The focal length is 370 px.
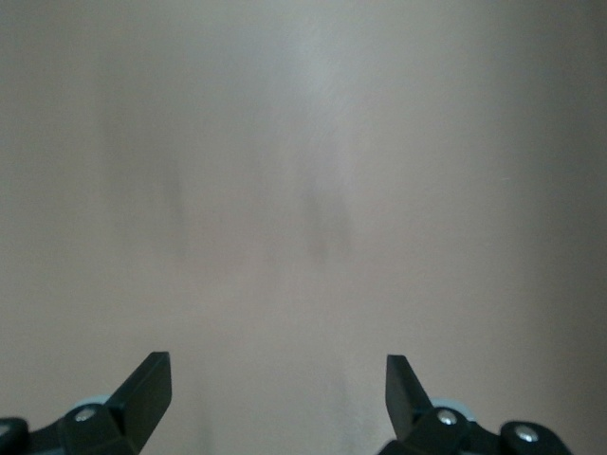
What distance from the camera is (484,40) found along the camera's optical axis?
0.272 m

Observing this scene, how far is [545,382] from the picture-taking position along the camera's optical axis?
0.253 meters

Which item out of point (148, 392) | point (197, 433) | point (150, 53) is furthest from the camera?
point (150, 53)

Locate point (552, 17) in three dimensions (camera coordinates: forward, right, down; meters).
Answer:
(0.274, 0.186, -0.159)

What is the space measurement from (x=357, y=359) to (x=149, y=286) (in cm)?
15.4

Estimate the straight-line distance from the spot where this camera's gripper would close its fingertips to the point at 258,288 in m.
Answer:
0.098

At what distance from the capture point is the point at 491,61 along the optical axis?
27.1 centimetres

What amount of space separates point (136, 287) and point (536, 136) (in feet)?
1.012

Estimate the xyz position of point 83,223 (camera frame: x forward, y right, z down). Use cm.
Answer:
(25.9, -15.8, -0.4)

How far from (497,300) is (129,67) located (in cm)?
31.5

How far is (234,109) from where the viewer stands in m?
0.267

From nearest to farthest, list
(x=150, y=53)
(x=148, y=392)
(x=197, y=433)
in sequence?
(x=148, y=392), (x=197, y=433), (x=150, y=53)

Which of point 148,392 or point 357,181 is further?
point 357,181

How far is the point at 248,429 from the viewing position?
0.249 metres

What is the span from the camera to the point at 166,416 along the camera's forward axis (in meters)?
0.249

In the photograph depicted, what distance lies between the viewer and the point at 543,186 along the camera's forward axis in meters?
0.264

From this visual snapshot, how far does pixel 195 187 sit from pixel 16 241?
0.132 meters

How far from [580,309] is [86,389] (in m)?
0.350

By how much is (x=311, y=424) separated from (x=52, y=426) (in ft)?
0.601

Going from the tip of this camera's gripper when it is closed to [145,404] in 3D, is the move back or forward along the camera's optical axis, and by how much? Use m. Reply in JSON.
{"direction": "back", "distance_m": 0.037}

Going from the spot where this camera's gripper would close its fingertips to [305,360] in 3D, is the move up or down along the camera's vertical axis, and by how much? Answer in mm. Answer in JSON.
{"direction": "down", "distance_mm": 31}

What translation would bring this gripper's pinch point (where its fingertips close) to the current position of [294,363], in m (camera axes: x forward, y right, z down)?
(0.089, 0.003, 0.033)

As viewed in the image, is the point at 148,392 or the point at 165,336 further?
the point at 165,336

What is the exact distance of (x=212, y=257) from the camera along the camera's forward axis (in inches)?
10.18

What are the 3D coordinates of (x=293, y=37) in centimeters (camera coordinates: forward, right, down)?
(27.1, -0.9, -14.2)

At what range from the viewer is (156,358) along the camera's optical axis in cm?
14.0
